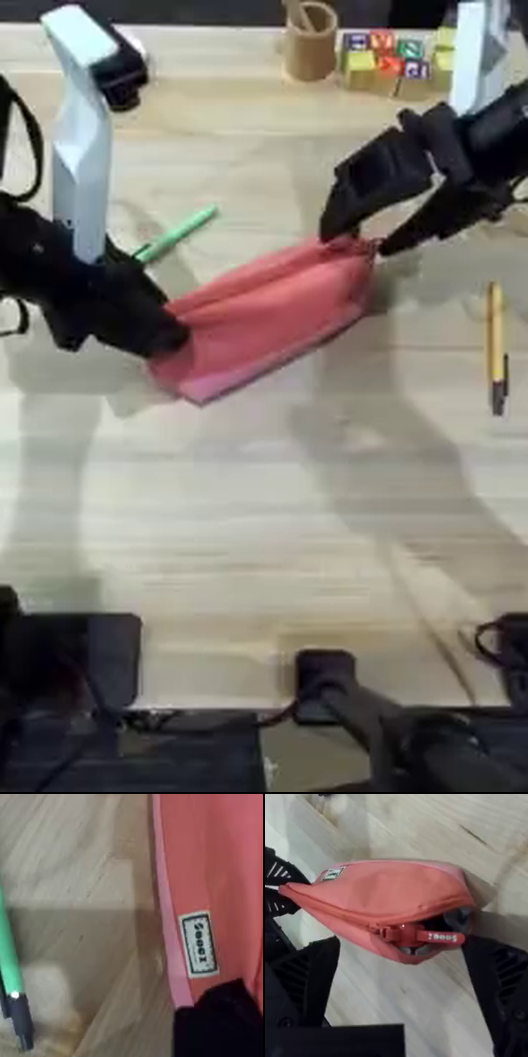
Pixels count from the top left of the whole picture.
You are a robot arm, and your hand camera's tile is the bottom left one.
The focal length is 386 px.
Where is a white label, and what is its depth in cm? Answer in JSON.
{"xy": [198, 944], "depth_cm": 21.7}
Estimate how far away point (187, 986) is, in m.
0.232
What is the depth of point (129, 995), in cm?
24.6
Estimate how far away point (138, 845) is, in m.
0.249
